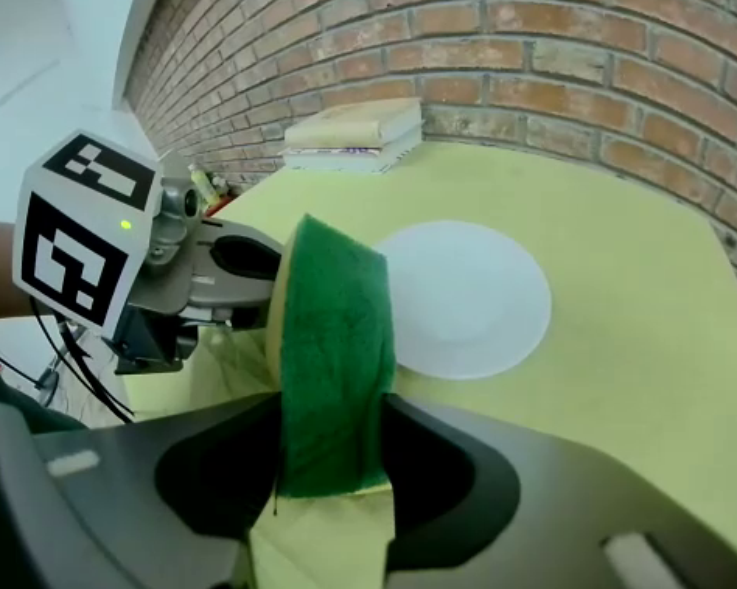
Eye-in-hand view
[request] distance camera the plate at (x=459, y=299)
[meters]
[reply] about 0.182 meters
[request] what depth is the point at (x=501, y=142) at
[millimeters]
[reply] about 336 millimeters
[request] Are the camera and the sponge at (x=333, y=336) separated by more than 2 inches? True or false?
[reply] true
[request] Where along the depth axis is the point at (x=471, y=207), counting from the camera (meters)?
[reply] about 0.254 meters
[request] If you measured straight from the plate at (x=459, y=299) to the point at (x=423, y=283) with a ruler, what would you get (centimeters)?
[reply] about 3.2 centimeters
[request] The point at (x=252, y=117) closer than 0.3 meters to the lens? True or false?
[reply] false
